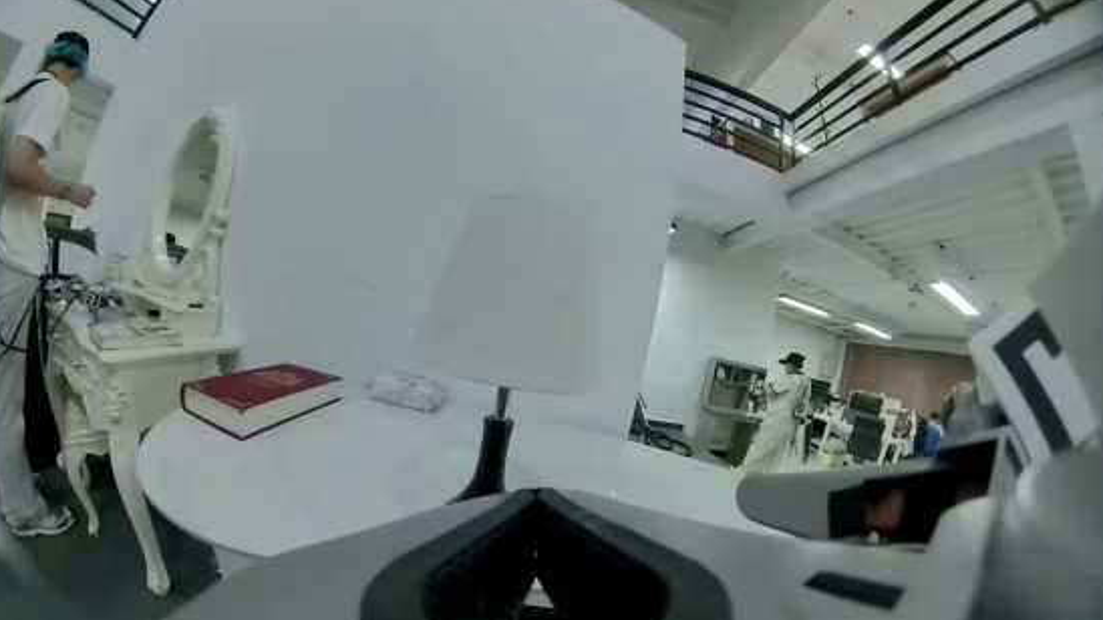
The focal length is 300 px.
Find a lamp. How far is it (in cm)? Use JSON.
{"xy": [510, 317], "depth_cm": 25.1}
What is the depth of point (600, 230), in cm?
74.6
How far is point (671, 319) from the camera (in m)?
3.38
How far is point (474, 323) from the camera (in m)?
0.25
